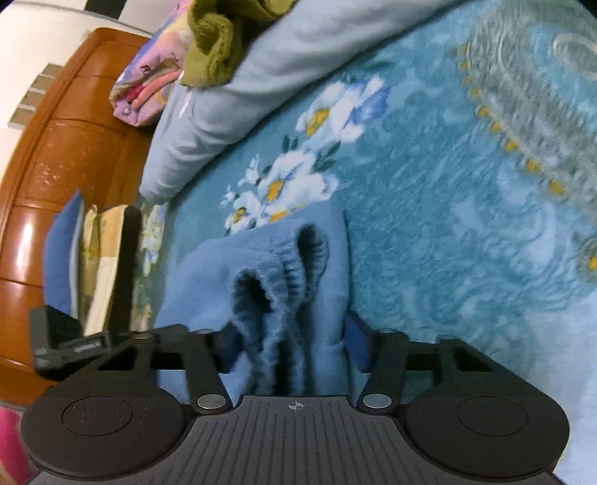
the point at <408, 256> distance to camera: 14.8 cm
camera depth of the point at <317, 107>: 23.8 cm
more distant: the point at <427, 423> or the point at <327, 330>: the point at <327, 330>
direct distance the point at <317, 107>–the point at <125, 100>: 106.0 cm
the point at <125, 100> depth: 84.6 cm
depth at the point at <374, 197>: 17.3 cm
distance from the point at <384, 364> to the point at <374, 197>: 12.4 cm
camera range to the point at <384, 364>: 7.4 cm
